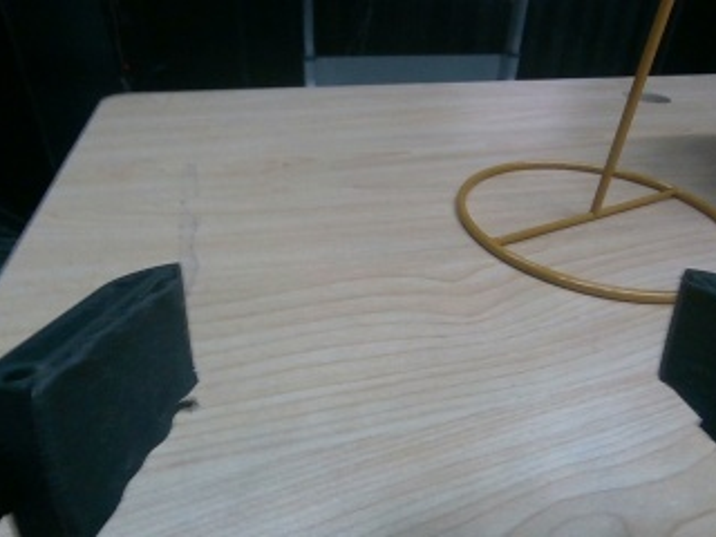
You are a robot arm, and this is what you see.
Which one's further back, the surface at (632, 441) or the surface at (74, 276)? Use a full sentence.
Depth comparison of the surface at (632, 441) and the surface at (74, 276): the farther is the surface at (74, 276).
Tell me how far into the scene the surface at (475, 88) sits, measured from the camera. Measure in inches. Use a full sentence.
The distance from the camera to the surface at (475, 88) is 20.9 inches.
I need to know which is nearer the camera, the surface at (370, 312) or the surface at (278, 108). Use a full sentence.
The surface at (370, 312) and the surface at (278, 108) differ in depth, and the closer of them is the surface at (370, 312).
